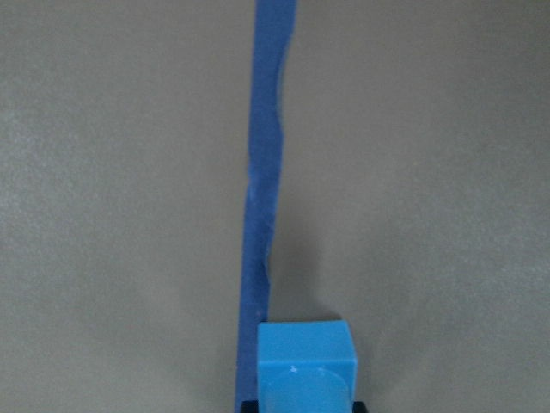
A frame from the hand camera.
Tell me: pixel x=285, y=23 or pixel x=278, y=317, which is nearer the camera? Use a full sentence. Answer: Comparing pixel x=285, y=23 with pixel x=278, y=317, the nearer to the camera is pixel x=285, y=23.
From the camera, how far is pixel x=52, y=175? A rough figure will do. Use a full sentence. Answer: Pixel x=52, y=175 is at a depth of 121mm.
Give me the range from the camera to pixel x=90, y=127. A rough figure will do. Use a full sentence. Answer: By my estimate, pixel x=90, y=127 is 115mm from the camera.
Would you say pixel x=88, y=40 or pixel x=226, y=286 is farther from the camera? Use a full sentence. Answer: In this photo, of pixel x=88, y=40 and pixel x=226, y=286, the more distant one is pixel x=226, y=286.
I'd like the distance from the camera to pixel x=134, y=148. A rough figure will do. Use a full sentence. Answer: Pixel x=134, y=148 has a depth from the camera of 119mm.
